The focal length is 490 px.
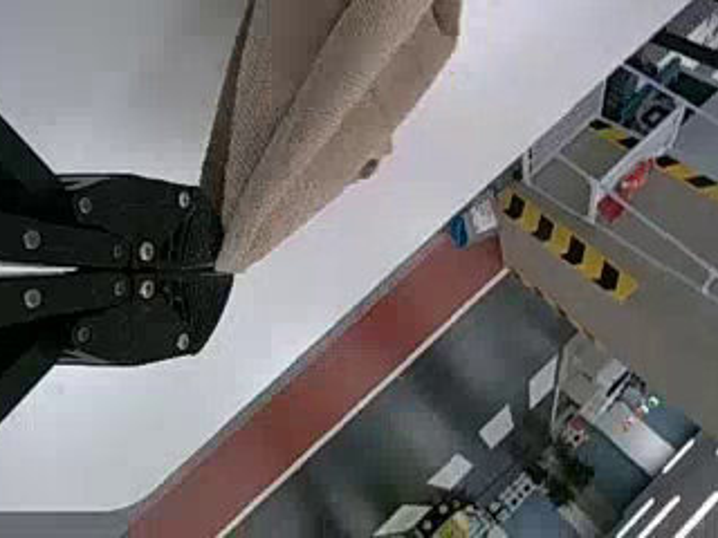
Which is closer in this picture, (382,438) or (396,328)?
(396,328)

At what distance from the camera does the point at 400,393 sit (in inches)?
136.90

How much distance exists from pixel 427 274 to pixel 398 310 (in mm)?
251

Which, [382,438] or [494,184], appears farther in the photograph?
[382,438]

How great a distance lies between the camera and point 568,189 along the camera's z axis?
2283 mm

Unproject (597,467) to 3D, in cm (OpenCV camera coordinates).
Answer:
(652.1, 542.1, 1278.2)

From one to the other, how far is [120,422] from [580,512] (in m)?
14.977

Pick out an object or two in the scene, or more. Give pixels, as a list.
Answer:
- towel [306,124]

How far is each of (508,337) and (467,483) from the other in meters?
5.417

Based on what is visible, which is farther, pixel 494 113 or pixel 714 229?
pixel 714 229

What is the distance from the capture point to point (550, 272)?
2536 mm

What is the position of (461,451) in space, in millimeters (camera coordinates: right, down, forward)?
(1364, 2431, 6390)

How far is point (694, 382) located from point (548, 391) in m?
6.100

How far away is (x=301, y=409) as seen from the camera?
2.645 meters

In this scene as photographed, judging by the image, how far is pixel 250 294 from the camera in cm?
51.7

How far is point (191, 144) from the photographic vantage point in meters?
0.368

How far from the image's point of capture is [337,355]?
8.237 ft

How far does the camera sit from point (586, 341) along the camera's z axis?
6.530 m
